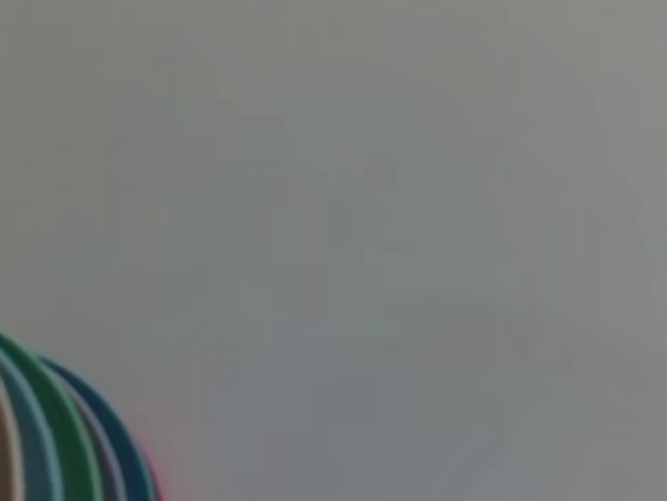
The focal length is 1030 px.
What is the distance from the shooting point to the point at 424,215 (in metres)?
0.516

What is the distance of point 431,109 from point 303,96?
0.066 m

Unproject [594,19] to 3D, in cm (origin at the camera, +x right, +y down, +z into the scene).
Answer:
(13.3, -11.7, 52.5)

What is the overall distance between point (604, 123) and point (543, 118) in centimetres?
3.0

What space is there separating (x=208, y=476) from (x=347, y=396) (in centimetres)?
7.6

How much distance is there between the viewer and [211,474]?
0.493m

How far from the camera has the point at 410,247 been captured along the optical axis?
51.3cm

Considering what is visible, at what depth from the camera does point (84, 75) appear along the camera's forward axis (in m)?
0.563

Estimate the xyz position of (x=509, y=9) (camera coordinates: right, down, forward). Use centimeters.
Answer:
(9.0, -12.3, 53.1)

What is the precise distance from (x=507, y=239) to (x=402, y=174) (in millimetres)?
63

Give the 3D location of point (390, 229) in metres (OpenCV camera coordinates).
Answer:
(0.029, -0.011, 0.517)

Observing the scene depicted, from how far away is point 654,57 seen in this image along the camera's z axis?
51.4 cm

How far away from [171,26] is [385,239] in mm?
165

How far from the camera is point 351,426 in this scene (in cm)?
48.9

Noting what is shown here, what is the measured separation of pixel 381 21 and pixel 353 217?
0.104 m

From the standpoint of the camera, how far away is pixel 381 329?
503mm

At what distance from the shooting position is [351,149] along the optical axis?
0.527 meters

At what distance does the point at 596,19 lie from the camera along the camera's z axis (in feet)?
1.722
